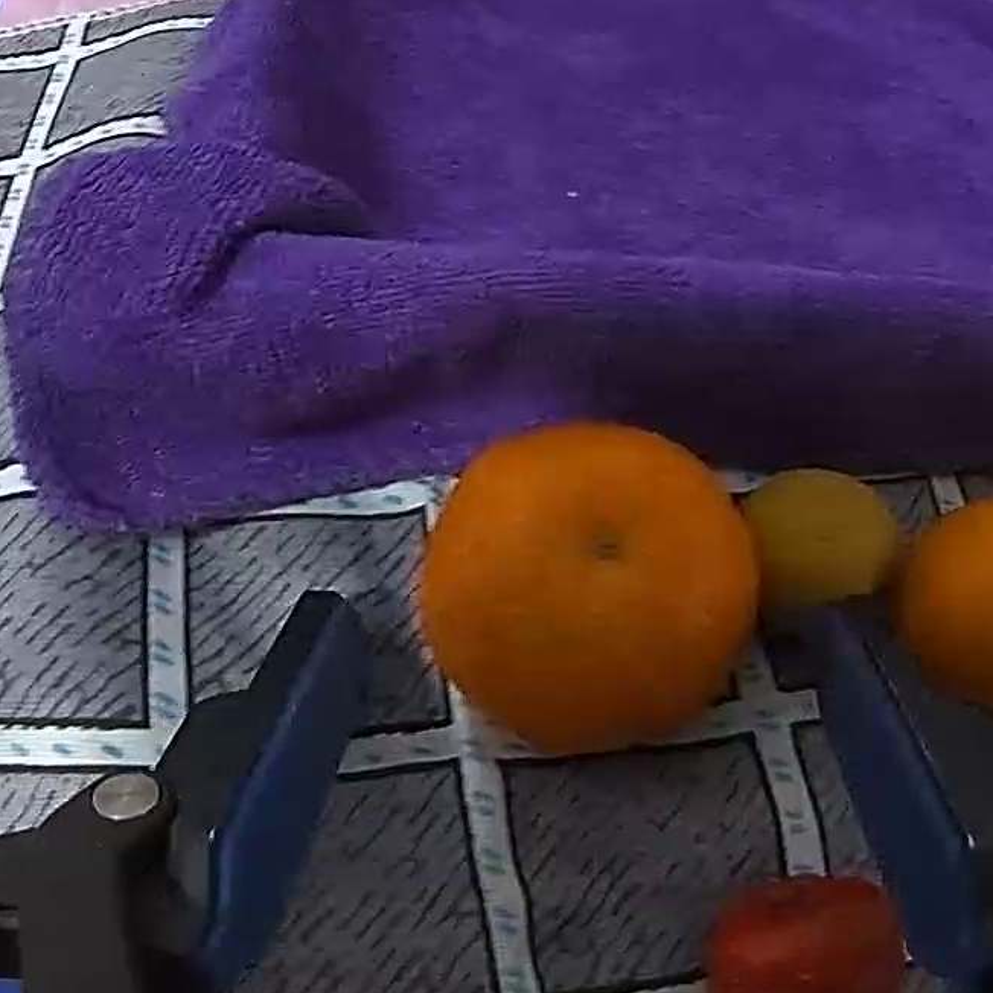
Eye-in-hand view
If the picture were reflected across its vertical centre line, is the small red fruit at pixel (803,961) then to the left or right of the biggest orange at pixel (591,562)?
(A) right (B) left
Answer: B
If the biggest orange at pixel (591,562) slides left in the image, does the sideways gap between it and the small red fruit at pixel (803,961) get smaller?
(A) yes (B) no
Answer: B
